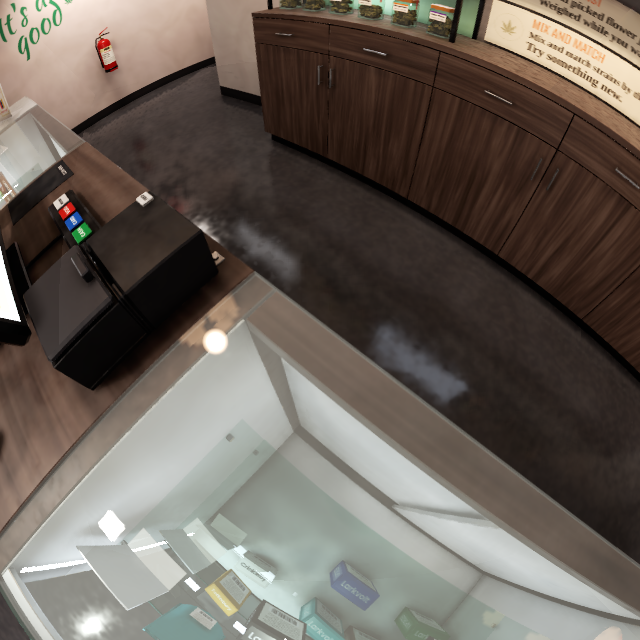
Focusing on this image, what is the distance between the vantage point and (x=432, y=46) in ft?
3.21

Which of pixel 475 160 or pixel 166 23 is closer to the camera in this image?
pixel 475 160

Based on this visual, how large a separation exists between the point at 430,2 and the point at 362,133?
86.4 centimetres

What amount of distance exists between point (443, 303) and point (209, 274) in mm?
1371

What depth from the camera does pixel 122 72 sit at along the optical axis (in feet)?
8.26

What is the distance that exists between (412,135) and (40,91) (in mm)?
3580

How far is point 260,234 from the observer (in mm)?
1738

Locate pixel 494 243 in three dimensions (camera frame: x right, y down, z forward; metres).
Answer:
(0.897, -0.393, 1.519)

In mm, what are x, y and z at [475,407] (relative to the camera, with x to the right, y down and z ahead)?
(665, 374, 1285)

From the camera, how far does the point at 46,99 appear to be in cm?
203.1

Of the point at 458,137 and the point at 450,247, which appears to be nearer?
the point at 458,137

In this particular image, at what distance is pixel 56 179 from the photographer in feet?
1.68

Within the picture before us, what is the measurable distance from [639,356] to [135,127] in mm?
4237

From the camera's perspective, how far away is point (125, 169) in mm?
2131

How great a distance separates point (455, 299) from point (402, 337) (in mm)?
362

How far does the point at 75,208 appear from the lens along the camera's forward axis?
430mm

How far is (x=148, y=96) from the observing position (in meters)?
2.89

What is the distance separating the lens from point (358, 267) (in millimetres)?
1629

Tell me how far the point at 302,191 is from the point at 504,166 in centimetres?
116.5

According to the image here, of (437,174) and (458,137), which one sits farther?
(437,174)

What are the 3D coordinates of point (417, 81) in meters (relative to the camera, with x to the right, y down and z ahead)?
(0.430, -1.051, 1.161)

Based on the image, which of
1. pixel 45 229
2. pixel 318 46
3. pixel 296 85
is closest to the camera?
pixel 45 229

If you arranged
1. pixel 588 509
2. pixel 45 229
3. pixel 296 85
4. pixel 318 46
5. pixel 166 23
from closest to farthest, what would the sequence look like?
pixel 45 229
pixel 588 509
pixel 318 46
pixel 296 85
pixel 166 23
